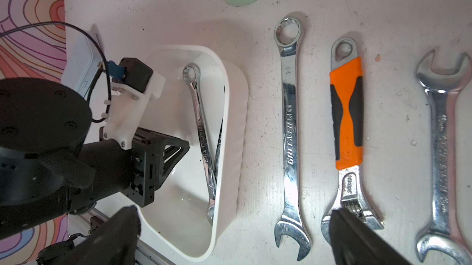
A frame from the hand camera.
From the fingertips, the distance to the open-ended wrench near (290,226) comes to 0.177 meters.
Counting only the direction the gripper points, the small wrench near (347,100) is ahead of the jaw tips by 0.115 meters.
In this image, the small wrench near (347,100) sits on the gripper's right.
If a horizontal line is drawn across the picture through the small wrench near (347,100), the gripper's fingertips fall below it.
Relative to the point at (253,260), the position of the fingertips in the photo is higher.
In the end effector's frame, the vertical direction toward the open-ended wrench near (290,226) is down.
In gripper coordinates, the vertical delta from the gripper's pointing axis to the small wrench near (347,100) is 0.006 meters up.
